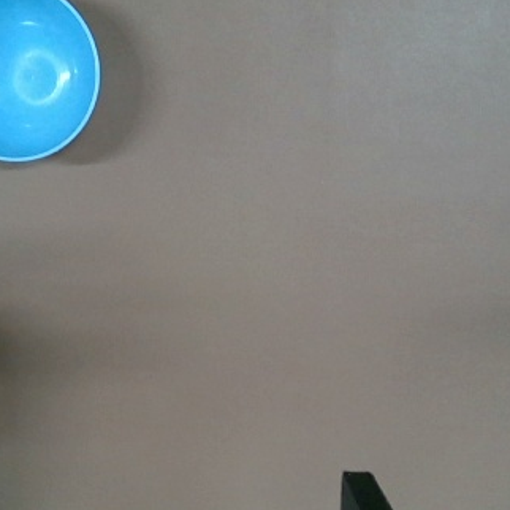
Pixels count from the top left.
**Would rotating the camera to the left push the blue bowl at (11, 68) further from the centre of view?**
no

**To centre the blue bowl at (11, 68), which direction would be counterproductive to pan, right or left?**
right

